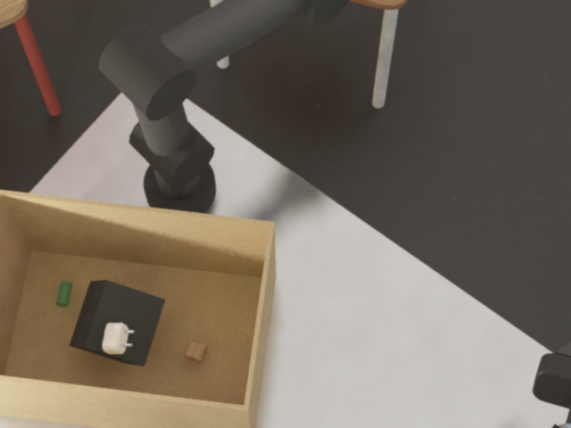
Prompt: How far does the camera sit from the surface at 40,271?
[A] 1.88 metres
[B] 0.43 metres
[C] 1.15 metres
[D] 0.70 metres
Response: A

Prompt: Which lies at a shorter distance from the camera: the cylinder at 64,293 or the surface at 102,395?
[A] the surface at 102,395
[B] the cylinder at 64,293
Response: A

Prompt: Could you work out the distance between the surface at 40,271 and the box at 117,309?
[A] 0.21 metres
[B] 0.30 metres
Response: A

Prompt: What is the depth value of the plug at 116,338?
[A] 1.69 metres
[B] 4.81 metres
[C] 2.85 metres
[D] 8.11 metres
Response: A

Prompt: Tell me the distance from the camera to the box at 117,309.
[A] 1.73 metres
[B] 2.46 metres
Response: A

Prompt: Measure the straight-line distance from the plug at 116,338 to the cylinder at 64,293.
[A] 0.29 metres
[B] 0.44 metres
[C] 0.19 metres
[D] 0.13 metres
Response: C

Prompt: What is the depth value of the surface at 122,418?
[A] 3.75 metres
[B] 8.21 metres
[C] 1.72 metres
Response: C

